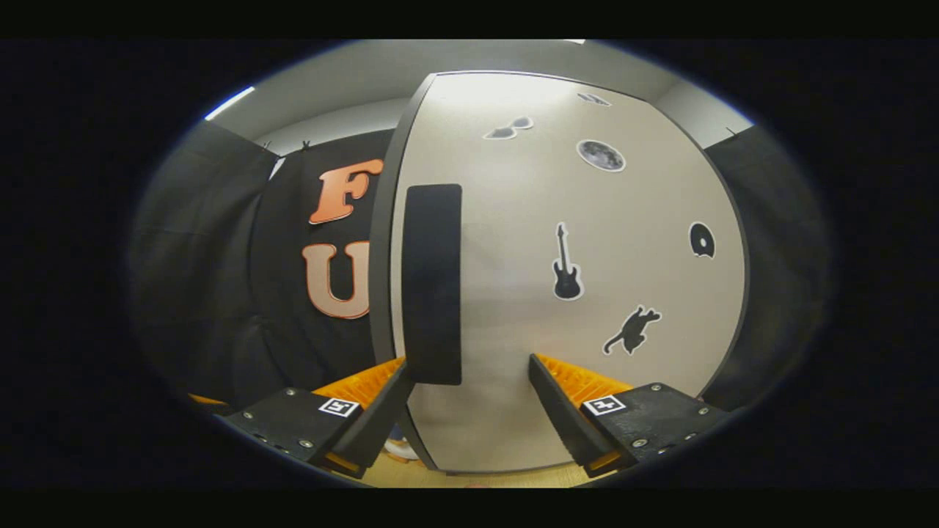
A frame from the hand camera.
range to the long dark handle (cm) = 11.9
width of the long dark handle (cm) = 3.1
